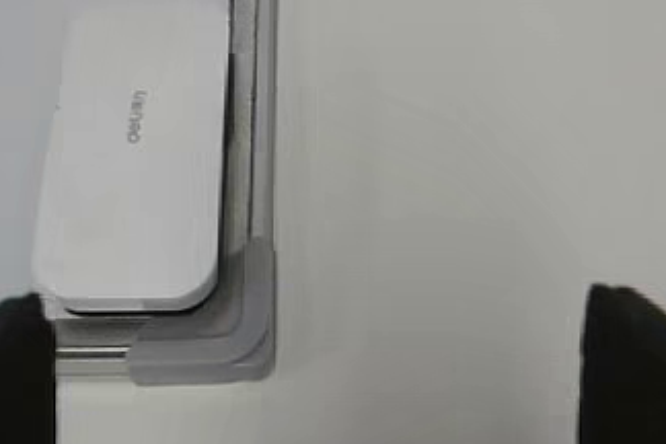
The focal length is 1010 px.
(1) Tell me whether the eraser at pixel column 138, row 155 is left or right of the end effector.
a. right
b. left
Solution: b.
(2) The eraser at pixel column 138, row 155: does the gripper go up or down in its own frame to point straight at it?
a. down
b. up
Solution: a.
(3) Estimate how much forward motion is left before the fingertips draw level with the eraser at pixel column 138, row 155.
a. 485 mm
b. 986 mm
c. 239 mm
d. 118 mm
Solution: c.
